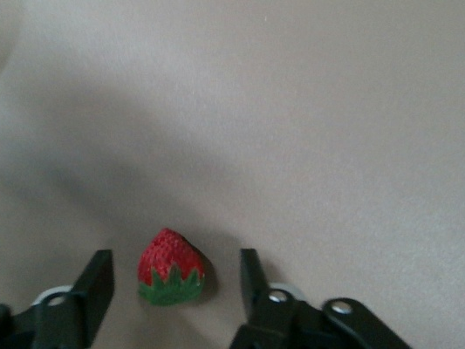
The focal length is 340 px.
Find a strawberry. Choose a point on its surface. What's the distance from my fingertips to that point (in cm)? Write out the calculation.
Where the fingertips would meet: pixel (176, 263), depth: about 16.4 cm
Strawberry: pixel (171, 280), depth: about 15.9 cm
Forward = object depth - fingertip depth = 15.9 - 16.4 = -0.5 cm
Right of the fingertips: about -0.2 cm
Down from the fingertips: about 0.6 cm
Total distance = sqrt(forward^2 + right^2 + down^2) = sqrt((-0.5)^2 + (-0.2)^2 + 0.6^2) = 0.8 cm
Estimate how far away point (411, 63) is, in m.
0.173
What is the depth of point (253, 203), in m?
0.175
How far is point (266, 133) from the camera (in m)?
0.181
